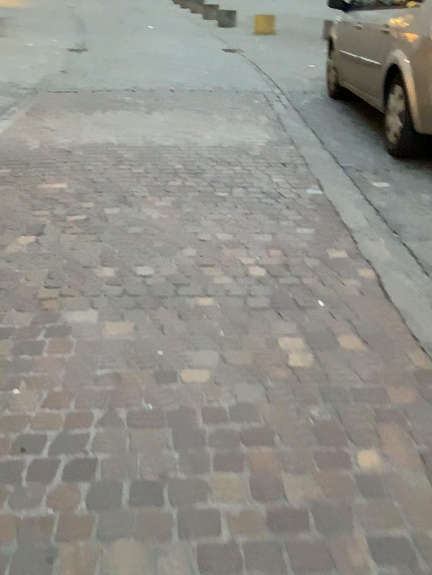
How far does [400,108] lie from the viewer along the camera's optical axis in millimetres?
4824

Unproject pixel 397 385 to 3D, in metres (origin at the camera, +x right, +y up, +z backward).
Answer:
(0.63, -0.34, -2.26)

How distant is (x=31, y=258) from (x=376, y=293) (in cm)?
164

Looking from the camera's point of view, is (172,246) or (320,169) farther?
(320,169)

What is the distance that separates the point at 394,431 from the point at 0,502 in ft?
3.82

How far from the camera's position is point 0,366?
7.57 feet

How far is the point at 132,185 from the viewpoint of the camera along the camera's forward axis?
4.26 m

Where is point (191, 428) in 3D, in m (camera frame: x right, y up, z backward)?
(-0.08, -0.43, -2.01)

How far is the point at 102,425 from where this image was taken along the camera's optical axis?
2009 mm

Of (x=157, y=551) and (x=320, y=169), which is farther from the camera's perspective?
(x=320, y=169)

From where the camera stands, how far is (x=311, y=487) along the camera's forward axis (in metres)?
1.79

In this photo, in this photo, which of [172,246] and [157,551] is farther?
[172,246]

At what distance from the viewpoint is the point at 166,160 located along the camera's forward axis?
4.79 m

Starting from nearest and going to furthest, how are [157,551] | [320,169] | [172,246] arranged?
[157,551], [172,246], [320,169]

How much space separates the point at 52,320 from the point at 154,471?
0.98 metres

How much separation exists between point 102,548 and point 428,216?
2938 mm

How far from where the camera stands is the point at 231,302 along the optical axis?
9.13 ft

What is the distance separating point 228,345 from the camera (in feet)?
8.09

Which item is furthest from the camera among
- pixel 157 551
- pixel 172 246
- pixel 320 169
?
pixel 320 169

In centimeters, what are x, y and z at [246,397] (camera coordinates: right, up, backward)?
(10, -36, -216)

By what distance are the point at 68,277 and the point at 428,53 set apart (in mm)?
2996

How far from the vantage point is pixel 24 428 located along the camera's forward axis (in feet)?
6.54

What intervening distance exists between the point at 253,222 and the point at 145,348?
1.46 m
